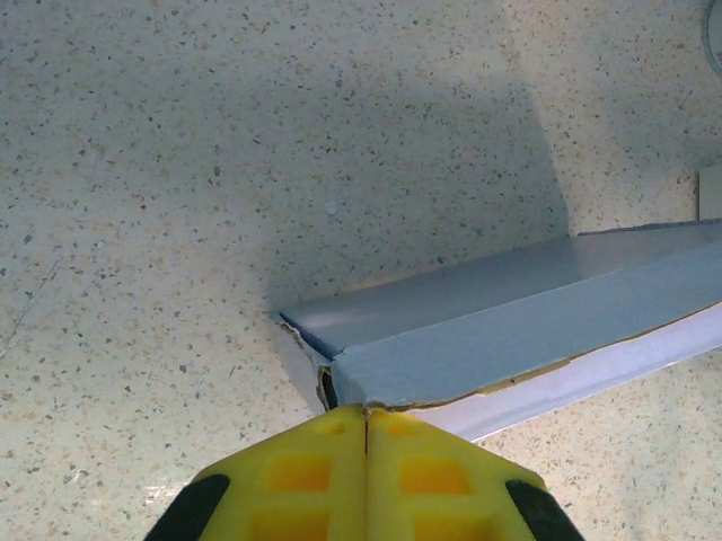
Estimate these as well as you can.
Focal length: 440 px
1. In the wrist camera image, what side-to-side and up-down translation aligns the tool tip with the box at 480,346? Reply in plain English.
The offset is 29 millimeters right and 4 millimeters up.
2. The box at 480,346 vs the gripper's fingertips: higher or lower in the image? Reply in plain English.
In the image, the box at 480,346 appears higher than the gripper's fingertips.
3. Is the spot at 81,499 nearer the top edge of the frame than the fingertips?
No.
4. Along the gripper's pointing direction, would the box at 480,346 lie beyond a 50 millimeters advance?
No.
